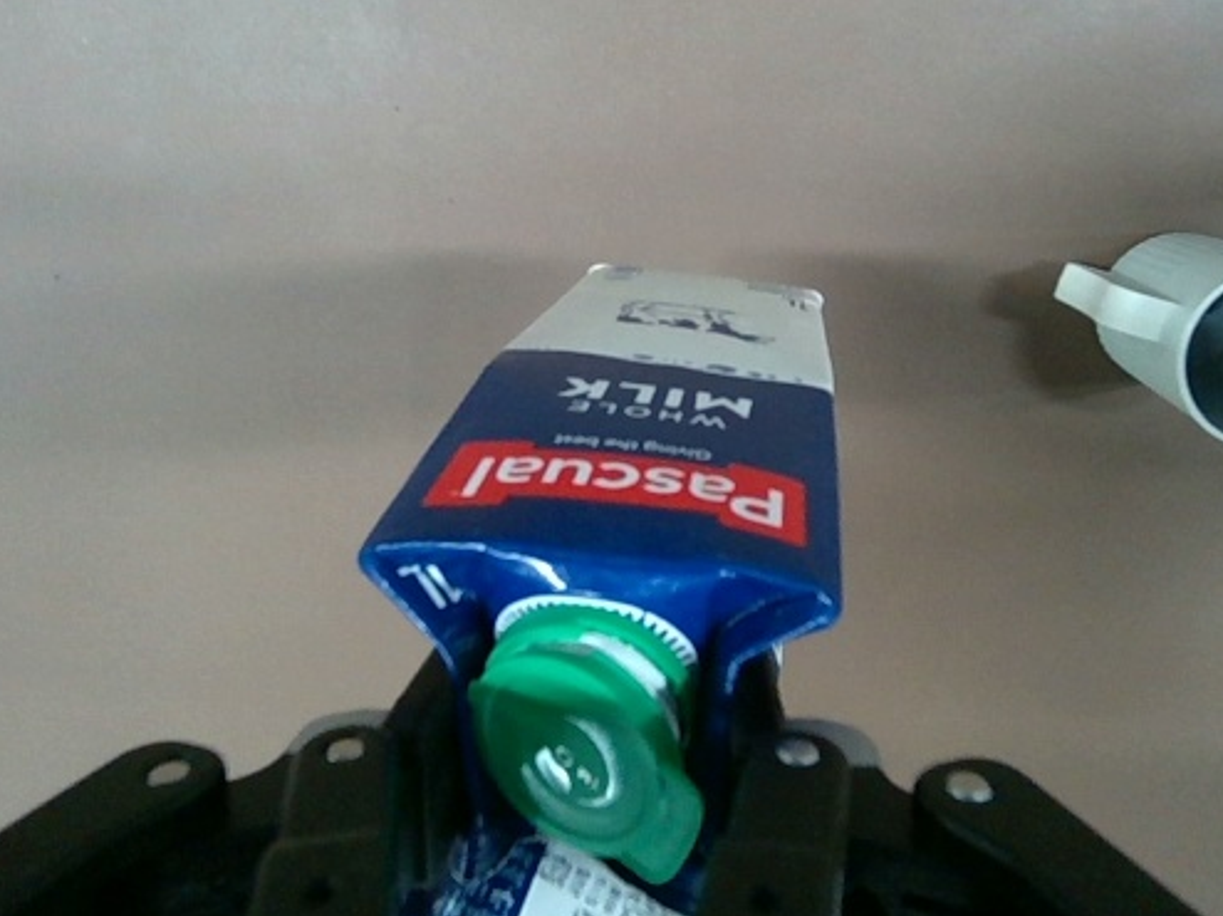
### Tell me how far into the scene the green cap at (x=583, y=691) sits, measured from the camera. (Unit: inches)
approximately 4.8 inches

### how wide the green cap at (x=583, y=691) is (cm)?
approximately 3.0 centimetres

